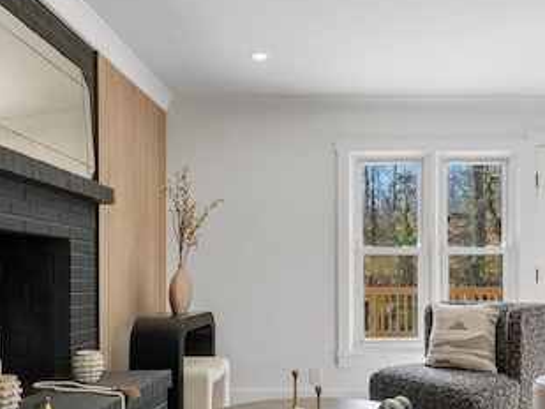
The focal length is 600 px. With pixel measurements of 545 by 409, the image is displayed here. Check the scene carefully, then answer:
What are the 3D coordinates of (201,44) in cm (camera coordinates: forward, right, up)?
(384, -41, 94)

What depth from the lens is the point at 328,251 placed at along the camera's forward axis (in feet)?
15.4

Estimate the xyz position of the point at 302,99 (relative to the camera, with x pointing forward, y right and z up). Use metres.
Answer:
(4.82, 0.25, 0.80)

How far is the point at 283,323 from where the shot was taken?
4676mm

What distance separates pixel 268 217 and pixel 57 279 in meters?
1.95

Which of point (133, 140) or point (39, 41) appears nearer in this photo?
point (39, 41)

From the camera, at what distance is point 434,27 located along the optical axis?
11.2ft

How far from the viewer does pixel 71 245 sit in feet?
10.5

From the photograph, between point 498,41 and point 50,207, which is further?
point 498,41

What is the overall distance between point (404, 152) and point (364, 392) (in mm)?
1931

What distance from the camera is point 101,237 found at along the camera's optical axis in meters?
3.57

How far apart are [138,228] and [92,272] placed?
0.80 metres

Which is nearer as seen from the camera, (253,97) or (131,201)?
(131,201)

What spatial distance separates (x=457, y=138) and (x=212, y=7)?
2.32 m

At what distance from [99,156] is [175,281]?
0.92 m

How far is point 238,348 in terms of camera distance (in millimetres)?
4684

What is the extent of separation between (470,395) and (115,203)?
7.72 ft

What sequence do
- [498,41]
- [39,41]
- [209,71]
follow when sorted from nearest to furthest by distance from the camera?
1. [39,41]
2. [498,41]
3. [209,71]

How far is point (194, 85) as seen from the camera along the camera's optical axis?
182 inches

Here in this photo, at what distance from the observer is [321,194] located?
4.76 metres

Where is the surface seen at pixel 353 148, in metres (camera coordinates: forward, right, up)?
(4.77, 0.65, 0.42)

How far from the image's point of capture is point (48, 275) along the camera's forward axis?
317 cm

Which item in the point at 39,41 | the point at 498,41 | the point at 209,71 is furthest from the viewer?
the point at 209,71
